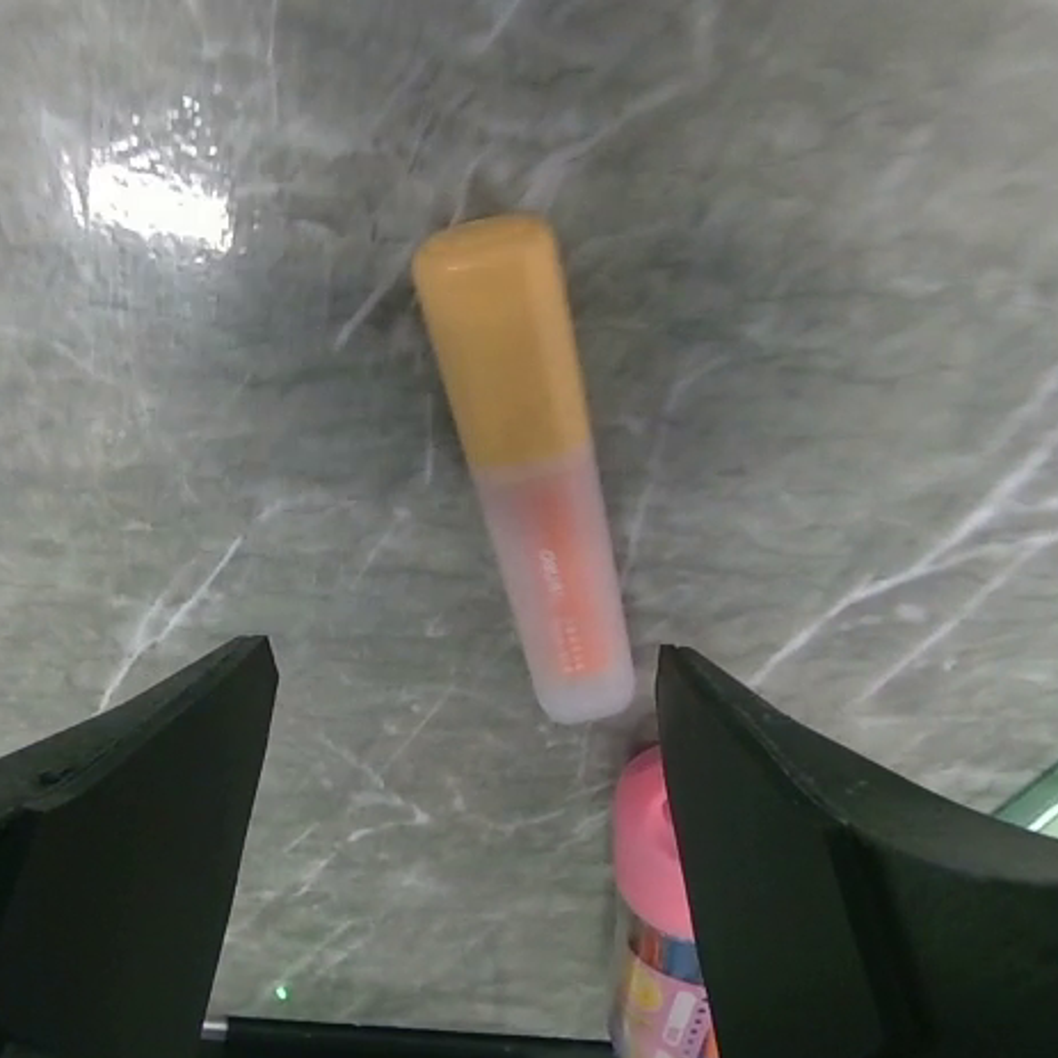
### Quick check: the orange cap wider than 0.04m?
no

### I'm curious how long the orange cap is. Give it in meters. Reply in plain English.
close to 0.042m

